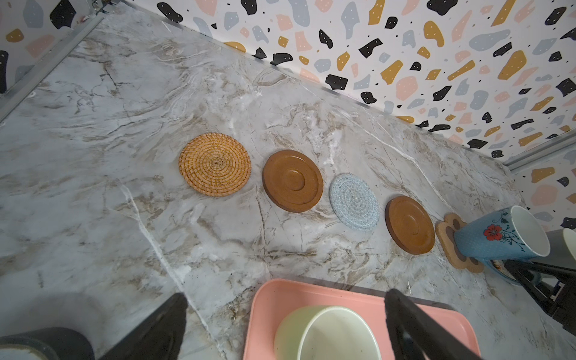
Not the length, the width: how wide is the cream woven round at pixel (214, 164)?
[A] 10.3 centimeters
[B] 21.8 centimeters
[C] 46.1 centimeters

[A]

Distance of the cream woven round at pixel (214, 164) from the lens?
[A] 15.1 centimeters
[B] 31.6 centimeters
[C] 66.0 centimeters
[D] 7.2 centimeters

[B]

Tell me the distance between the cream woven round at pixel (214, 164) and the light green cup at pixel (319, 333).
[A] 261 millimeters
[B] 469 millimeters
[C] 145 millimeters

[A]

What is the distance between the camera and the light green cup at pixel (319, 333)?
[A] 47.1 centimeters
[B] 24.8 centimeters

[B]

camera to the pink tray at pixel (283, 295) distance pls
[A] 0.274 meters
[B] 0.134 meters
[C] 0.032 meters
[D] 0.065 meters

[A]

